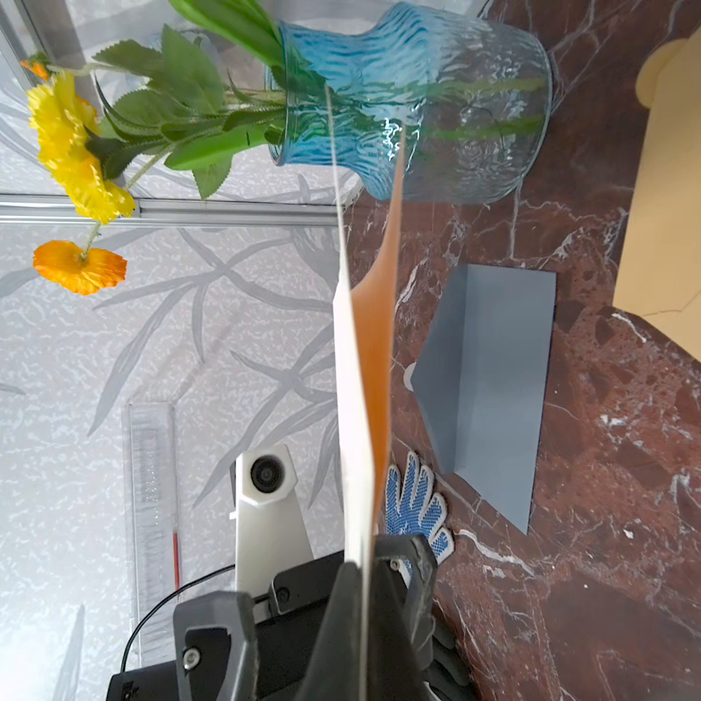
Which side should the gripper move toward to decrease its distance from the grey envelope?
right
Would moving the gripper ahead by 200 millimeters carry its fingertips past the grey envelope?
no
